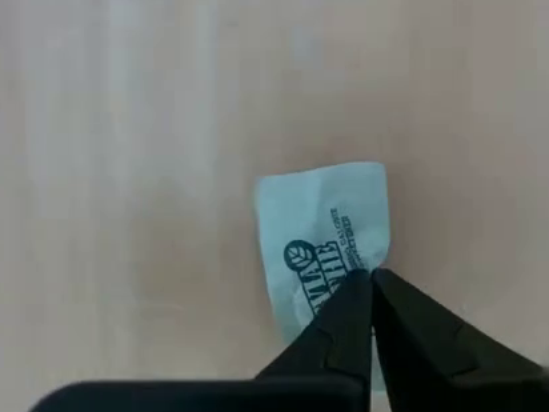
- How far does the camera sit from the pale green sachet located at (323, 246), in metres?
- 0.110 m
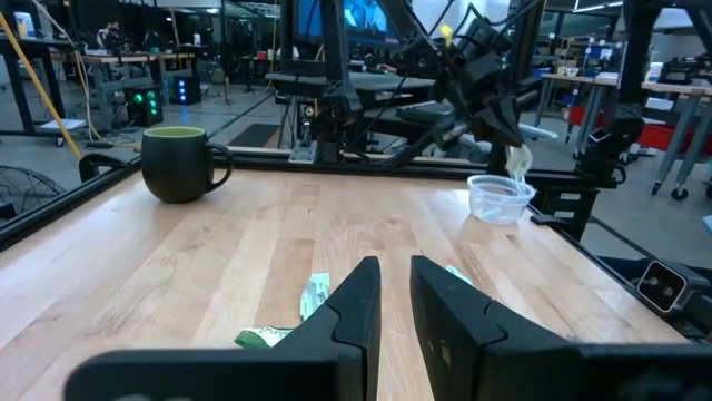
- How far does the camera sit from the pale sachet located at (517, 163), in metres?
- 0.690 m
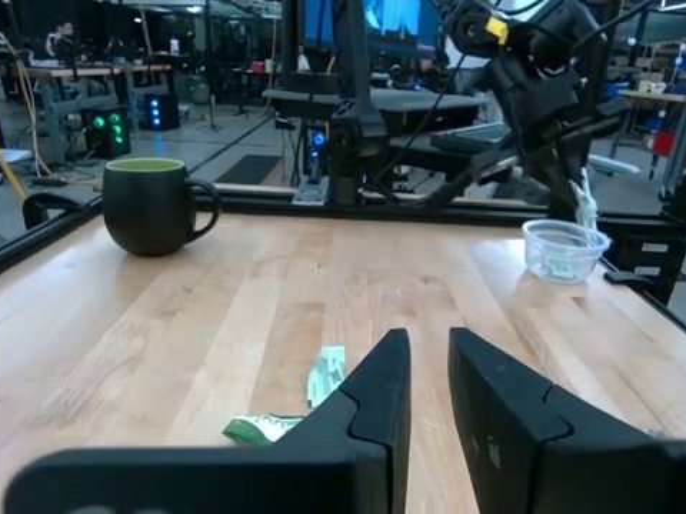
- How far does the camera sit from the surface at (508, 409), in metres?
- 0.066 m
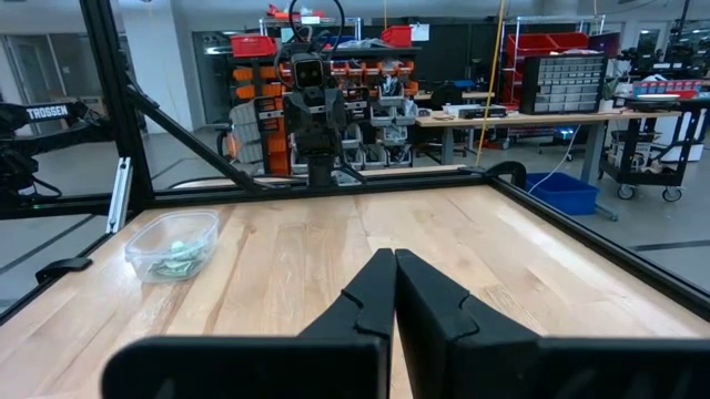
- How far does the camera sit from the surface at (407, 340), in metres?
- 0.084 m
